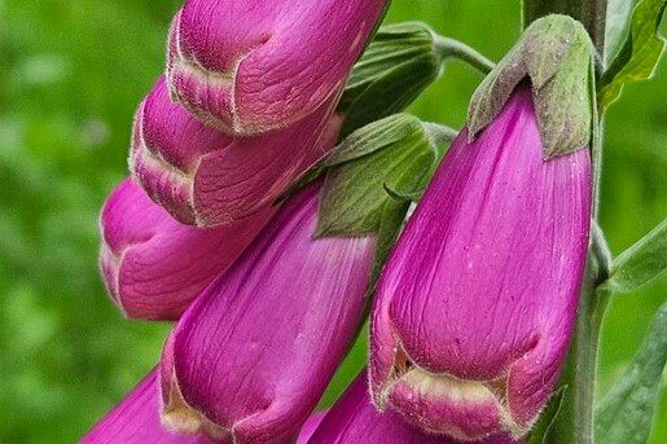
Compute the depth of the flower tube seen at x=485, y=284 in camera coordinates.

Approx. 22.1 cm

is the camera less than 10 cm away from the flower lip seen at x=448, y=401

No

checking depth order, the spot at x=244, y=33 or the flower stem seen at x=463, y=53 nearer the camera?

The spot at x=244, y=33

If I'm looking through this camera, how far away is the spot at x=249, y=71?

Approx. 23.5 cm

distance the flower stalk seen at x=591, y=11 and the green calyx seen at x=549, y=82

Approx. 1.6 cm

